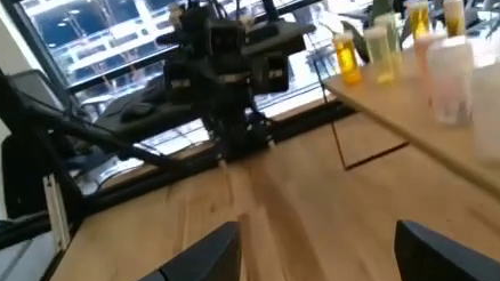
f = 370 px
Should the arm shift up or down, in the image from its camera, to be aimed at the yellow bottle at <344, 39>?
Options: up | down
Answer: up
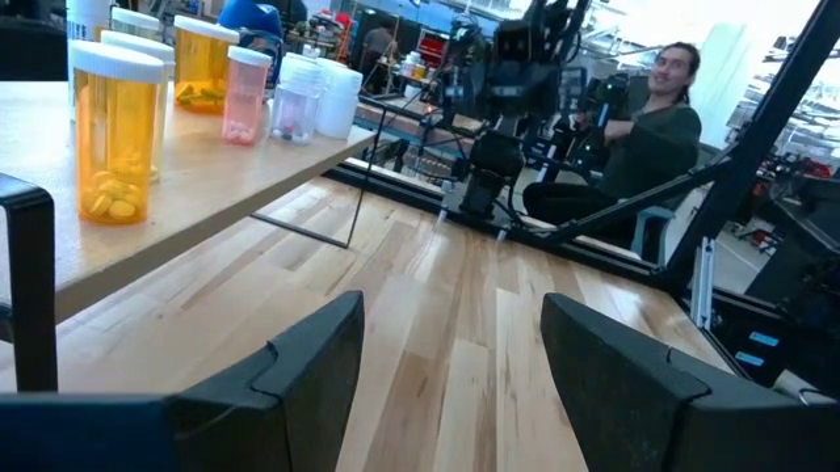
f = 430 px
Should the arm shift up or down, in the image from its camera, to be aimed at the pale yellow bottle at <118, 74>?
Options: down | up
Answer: up
